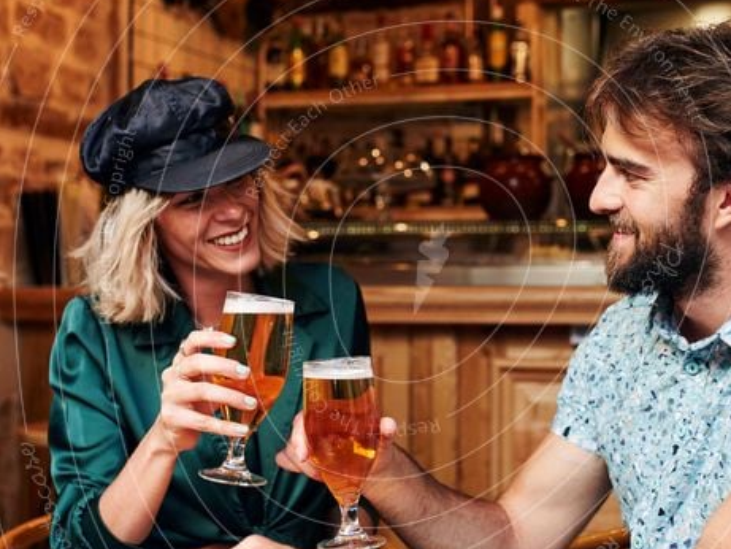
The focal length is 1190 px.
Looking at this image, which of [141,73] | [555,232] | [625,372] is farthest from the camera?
[141,73]

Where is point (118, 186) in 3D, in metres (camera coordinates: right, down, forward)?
(-0.36, -0.13, 1.75)

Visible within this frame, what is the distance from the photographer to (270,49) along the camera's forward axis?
195 inches

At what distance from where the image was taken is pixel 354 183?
4.22 m

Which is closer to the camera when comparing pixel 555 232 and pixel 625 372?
pixel 625 372

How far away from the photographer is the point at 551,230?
3.21 meters

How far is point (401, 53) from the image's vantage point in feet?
14.8

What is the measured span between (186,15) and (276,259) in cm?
313

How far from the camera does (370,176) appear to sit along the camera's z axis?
4.29 metres

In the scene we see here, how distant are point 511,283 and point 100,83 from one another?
1872mm

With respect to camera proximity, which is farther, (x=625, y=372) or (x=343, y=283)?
(x=343, y=283)

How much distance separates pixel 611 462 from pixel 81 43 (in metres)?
2.98

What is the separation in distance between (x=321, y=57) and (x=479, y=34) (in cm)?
61

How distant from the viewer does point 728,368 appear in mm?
1335

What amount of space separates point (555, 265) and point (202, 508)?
5.02 feet

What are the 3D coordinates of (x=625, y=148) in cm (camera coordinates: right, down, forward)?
(30, -15, 138)

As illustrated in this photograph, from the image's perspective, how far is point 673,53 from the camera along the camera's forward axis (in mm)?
1383

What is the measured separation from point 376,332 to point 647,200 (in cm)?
148

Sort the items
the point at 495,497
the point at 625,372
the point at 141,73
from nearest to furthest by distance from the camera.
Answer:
1. the point at 625,372
2. the point at 495,497
3. the point at 141,73

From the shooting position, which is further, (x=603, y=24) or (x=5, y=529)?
(x=603, y=24)

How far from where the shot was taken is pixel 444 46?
448 cm

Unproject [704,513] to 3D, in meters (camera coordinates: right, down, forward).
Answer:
(0.38, 0.27, 1.32)

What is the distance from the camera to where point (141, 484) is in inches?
58.4
